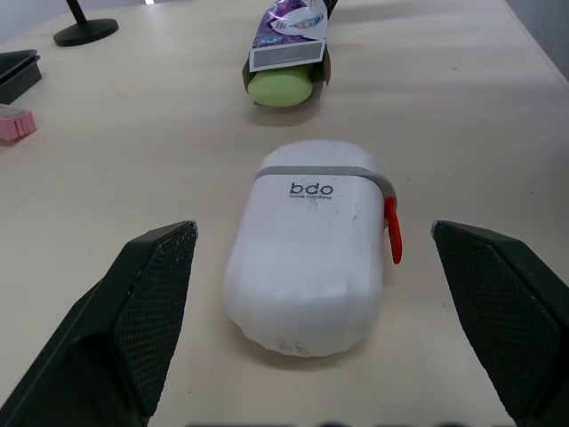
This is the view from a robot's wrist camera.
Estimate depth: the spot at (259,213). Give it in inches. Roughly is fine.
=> 6 inches
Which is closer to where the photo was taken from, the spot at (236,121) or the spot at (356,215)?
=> the spot at (356,215)
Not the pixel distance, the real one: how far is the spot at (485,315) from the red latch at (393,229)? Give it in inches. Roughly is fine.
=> 3 inches
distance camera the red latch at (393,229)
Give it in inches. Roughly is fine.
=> 6 inches
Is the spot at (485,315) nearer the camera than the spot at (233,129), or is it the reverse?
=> the spot at (485,315)
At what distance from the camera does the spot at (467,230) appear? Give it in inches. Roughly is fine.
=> 3 inches
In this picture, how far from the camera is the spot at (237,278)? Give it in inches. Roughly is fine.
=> 5 inches
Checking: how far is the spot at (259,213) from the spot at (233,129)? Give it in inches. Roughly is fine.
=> 5 inches
